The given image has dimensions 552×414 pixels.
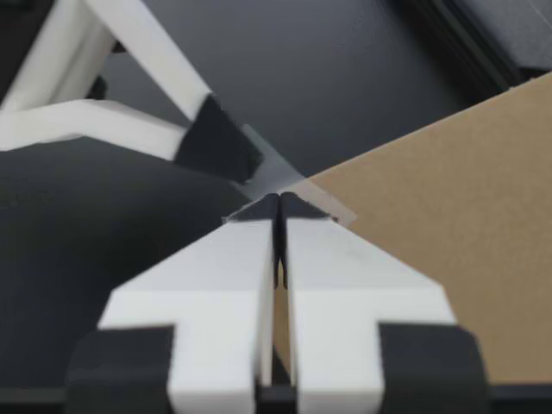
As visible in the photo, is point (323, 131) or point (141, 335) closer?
point (141, 335)

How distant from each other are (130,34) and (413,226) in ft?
0.36

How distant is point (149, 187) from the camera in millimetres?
325

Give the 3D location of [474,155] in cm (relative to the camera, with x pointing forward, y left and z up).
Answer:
(19.9, -7.3, 2.2)

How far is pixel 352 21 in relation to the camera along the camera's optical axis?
38.3 centimetres

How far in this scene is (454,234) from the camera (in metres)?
0.19

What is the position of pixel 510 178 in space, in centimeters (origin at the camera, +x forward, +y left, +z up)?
(19.5, -8.4, 1.3)

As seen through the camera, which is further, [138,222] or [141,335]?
[138,222]

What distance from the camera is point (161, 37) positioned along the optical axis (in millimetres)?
166

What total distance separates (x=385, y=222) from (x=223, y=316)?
0.431 feet

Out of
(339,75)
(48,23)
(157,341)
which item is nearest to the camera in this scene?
(157,341)

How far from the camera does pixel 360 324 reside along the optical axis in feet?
0.20

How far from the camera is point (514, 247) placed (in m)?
0.18

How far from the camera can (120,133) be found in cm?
17.7

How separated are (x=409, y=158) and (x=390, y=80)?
18.0cm

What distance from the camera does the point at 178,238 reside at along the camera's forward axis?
0.31 meters

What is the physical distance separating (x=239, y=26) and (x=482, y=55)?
6.46 inches

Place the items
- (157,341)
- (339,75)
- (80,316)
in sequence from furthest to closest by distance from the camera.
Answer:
(339,75)
(80,316)
(157,341)

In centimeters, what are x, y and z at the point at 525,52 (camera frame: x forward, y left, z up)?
(35.5, -16.3, 10.6)

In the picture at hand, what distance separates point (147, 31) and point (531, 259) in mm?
143

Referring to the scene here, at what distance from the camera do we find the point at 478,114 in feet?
0.68

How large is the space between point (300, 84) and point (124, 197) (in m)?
0.13
